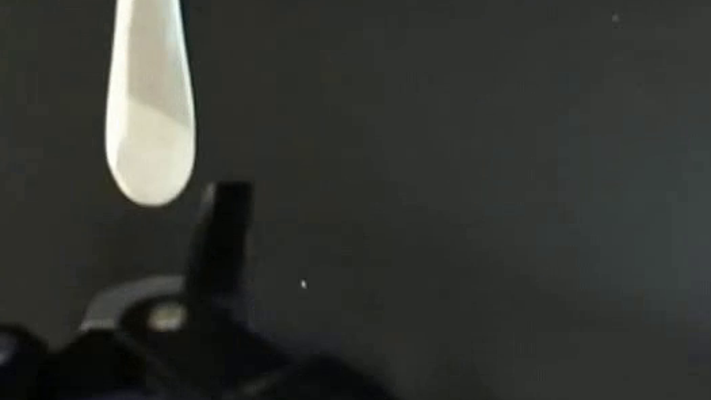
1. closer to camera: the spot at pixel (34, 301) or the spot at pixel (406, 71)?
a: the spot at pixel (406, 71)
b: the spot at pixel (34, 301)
a: the spot at pixel (406, 71)
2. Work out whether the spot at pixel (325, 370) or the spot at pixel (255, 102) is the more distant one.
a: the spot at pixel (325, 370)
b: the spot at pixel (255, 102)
b: the spot at pixel (255, 102)
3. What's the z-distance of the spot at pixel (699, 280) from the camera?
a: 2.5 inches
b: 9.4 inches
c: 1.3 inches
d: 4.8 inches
b: 9.4 inches
